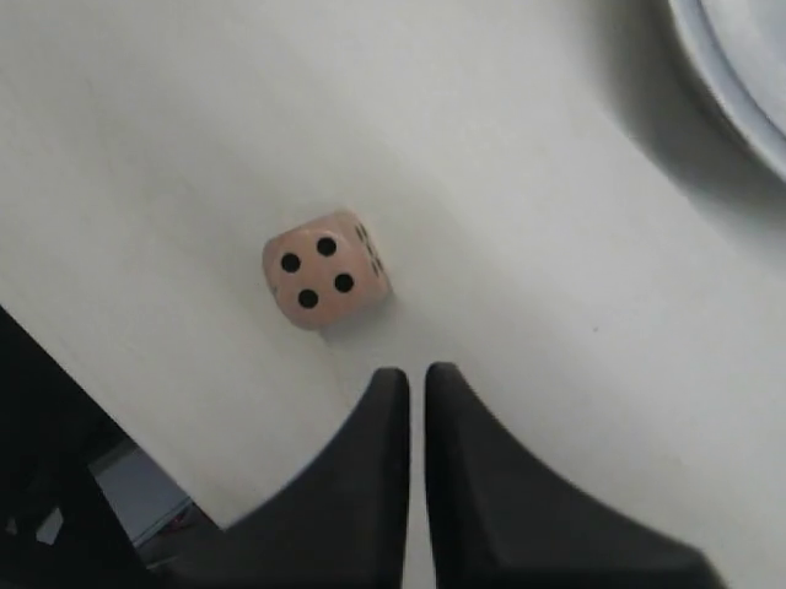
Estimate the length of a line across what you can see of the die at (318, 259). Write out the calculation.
Real size ≈ 2.8 cm
Opposite edges: (303, 225), (343, 316)
Apparent size = √((343 − 303)² + (316 − 225)²) = 99 px
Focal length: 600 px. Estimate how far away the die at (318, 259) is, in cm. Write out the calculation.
Depth = focal length × real size / apparent size = 600 × 2.8 / 99 = 17.0 cm
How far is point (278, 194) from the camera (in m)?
0.20
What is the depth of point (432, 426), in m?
0.10
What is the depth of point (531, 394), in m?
0.20
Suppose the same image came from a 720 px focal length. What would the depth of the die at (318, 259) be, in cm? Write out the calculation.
Depth = focal length × real size / apparent size = 720 × 2.8 / 99 = 20.4 cm
